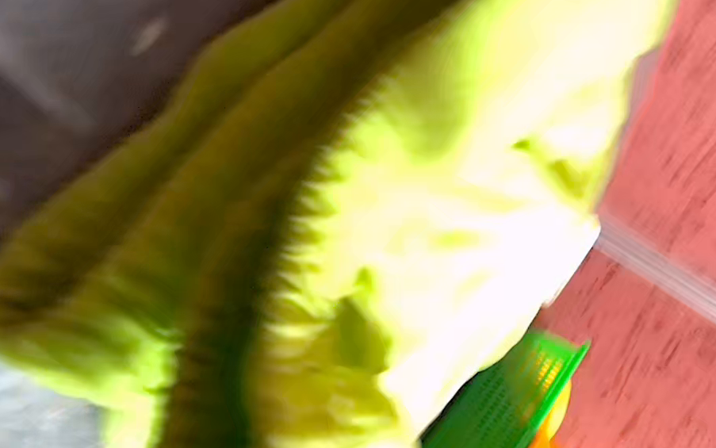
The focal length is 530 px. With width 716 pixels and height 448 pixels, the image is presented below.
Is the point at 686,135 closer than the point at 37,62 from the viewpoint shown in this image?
No

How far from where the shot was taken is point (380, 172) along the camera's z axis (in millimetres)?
92

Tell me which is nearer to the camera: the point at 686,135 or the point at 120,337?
the point at 120,337

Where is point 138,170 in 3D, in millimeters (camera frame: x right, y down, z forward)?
(-40, -9, 98)

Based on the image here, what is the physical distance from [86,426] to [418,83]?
11.9 centimetres

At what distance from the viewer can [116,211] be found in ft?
0.320

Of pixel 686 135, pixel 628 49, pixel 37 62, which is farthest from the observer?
pixel 686 135

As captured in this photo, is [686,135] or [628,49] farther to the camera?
[686,135]

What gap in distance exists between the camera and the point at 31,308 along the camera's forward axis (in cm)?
9.2

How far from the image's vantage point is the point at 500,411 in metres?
0.676

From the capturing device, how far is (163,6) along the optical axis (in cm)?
9.5

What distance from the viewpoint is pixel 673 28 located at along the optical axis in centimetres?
52.7

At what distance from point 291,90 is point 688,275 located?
988mm

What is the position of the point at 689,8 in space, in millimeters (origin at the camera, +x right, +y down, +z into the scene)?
(316, -192, 498)

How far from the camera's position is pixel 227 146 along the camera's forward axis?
3.76 inches

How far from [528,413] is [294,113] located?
2.147 feet

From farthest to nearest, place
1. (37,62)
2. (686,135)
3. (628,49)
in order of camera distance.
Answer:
(686,135)
(628,49)
(37,62)

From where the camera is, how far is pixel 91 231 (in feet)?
0.315

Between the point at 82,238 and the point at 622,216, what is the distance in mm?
952

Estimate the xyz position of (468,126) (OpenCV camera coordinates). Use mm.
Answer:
(20, -16, 95)

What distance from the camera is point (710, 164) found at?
645mm
